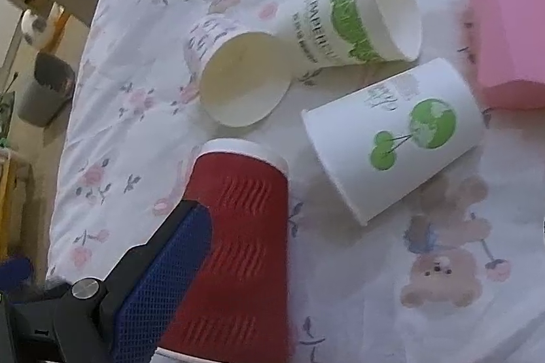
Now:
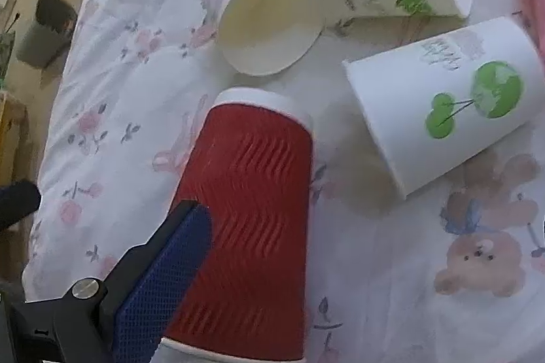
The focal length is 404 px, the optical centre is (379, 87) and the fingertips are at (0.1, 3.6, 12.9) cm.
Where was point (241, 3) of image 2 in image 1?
[217, 65]
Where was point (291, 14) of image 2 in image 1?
[263, 69]
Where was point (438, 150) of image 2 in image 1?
[387, 181]
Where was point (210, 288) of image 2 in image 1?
[203, 304]
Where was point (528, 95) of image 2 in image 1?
[462, 126]
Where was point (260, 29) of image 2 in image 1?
[238, 85]
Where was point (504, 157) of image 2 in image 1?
[455, 181]
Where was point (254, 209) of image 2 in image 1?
[237, 241]
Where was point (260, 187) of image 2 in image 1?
[242, 223]
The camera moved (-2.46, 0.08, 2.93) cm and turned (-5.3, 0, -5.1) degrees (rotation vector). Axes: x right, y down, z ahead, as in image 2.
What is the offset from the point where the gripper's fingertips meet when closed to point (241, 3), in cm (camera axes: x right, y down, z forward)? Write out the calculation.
Match in image 1: (217, 65)
Lens distortion: too large to triangulate
Estimated depth ≈ 21.3 cm
Right of the camera ≈ -7.7 cm
Down from the camera ≈ -4.7 cm
Offset = (right, down, depth) - fingertips = (-7.7, -4.7, 21.3) - (0.1, 3.6, 12.9) = (-7.8, -8.3, 8.4) cm
Between the fingers? no
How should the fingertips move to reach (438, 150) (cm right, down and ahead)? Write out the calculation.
Match in image 1: (387, 181)
Lens distortion: small
Without the rotation = (387, 181) rotated by (5.3, 0, 5.1) degrees = (380, 143)
Shift in x = 380 - 438 = -58 px
Pixels from centre = 380 - 379 = 1 px
Depth = (focal length · move right - pixels from centre · move ahead) / shift = (404 · (-2.46) - 1 · 2.93) / (-58) = (-993.84 - 2.93) / (-58) = -996.77 / (-58) = 17.2 cm
Right of the camera = (x - centre x) · depth / focal length = (438 - 379) · 17.2 / 404 = 2.5 cm
Down from the camera = (y - centre y) · depth / focal length = (150 - 87) · 17.2 / 404 = 2.7 cm
Offset = (right, down, depth) - fingertips = (2.5, 2.7, 17.2) - (0.1, 3.6, 12.9) = (2.4, -0.9, 4.3) cm
Between the fingers? no
